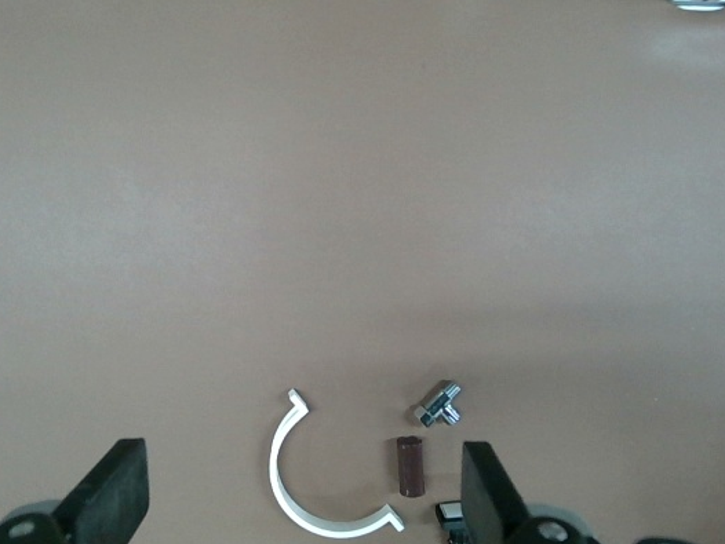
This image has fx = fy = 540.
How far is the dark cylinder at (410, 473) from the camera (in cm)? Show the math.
Real span ≈ 6.4 cm
Opposite edges: (409, 437), (412, 496)
Span in the image = sqrt((412 - 409)^2 + (496 - 437)^2) = 59 px
Depth = focal length * real span / span in the image = 540 * 6.4 / 59 = 58.6 cm
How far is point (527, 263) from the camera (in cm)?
62.8
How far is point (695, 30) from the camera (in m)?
0.641
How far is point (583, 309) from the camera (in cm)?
63.4
